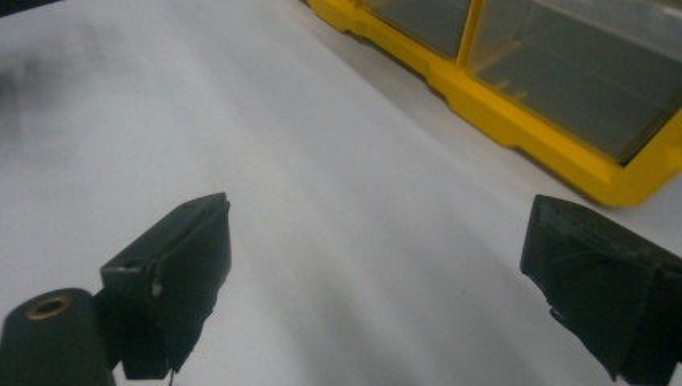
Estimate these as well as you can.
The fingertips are 8.5 centimetres off the table.
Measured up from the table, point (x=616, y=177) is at 2.8 centimetres.
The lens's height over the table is 18.0 centimetres.
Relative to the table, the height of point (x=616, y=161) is 3.0 centimetres.
